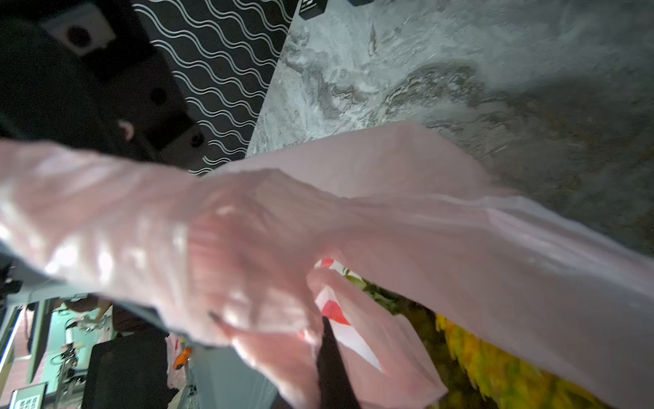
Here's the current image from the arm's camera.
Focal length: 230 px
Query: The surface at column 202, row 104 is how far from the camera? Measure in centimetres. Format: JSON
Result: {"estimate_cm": 57.6}
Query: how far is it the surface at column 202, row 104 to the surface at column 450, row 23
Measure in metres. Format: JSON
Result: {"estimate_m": 0.544}
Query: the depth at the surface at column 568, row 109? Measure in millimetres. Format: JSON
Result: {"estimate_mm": 189}
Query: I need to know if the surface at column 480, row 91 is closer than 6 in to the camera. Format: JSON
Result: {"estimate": false}
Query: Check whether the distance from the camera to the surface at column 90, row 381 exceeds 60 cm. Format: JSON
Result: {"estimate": true}
